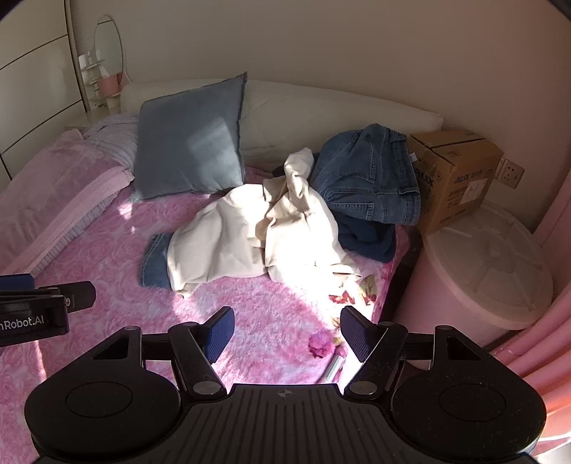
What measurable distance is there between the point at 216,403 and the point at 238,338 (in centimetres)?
48.1

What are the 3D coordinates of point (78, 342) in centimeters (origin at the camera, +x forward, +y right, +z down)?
(48.8, -50.0, 21.7)

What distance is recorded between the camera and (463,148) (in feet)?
1.74

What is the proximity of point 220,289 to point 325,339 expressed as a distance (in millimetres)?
256

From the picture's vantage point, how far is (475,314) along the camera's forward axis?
509 millimetres

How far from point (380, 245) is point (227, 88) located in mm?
678

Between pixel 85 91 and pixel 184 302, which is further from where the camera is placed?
pixel 85 91

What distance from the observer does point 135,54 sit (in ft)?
3.44

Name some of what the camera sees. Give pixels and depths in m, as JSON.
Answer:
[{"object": "pink round lidded bin", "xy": [485, 271], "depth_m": 0.565}, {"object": "crumpled cream garment", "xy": [257, 228], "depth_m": 0.630}, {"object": "pink rose bedspread", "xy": [270, 314], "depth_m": 0.543}, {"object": "dark navy garment", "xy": [367, 238], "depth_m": 0.599}, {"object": "small white tube", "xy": [333, 367], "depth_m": 0.469}, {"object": "grey-blue pillow", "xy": [189, 139], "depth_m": 0.740}]

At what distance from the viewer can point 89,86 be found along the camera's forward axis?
1322 mm

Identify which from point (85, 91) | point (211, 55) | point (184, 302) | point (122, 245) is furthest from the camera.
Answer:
point (85, 91)

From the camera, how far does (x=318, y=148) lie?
75.1 centimetres

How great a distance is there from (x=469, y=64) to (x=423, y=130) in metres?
0.30

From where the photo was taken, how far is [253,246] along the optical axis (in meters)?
0.60

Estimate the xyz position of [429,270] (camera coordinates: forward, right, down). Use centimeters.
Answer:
(63.2, 39.5, 4.1)

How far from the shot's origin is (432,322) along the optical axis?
681mm

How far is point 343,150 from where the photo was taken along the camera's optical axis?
1.851 ft

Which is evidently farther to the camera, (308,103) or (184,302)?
(308,103)
